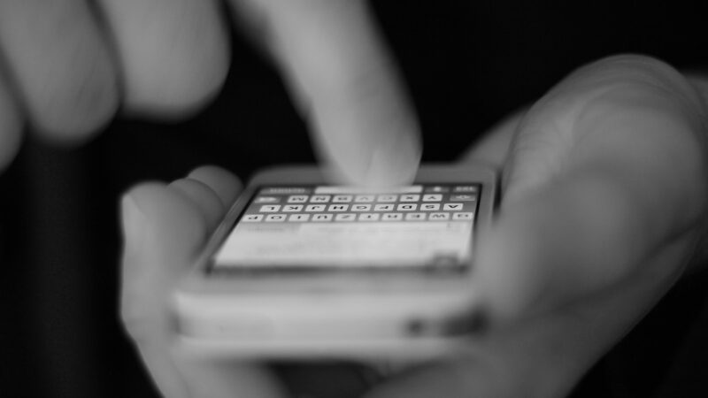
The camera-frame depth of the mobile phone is 26 cm.
